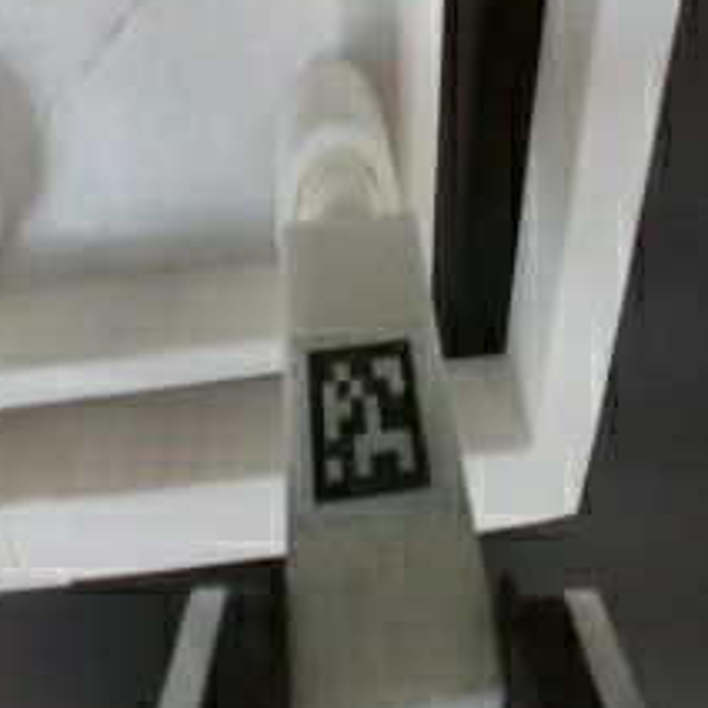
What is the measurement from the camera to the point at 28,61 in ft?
0.474

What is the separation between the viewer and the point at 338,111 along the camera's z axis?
0.363ft

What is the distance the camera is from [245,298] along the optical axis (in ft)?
0.534

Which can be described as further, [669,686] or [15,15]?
[669,686]

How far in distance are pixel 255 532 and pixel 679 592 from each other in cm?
20.6

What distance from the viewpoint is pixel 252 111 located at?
0.154 meters

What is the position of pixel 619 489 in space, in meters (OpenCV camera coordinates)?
(0.112, 0.032, 0.224)

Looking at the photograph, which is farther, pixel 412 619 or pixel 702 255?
pixel 702 255

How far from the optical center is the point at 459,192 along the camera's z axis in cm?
16.9

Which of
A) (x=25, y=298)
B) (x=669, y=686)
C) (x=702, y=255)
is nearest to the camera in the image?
(x=25, y=298)

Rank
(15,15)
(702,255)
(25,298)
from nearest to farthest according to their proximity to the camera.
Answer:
(15,15) < (25,298) < (702,255)

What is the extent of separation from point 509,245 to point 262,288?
83mm

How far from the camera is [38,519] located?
0.539 feet

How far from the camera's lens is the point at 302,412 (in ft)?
0.285

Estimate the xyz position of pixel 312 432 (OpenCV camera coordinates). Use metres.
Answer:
(-0.007, 0.007, 0.085)

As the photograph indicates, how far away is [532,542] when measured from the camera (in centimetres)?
23.0

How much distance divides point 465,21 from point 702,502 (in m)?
0.171

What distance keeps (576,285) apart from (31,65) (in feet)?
0.512

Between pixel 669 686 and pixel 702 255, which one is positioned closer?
pixel 702 255

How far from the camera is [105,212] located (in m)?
0.160

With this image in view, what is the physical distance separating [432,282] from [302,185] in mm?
77

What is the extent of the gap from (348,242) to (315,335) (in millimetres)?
15

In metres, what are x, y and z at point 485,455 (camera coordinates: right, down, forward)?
(0.043, 0.019, 0.172)
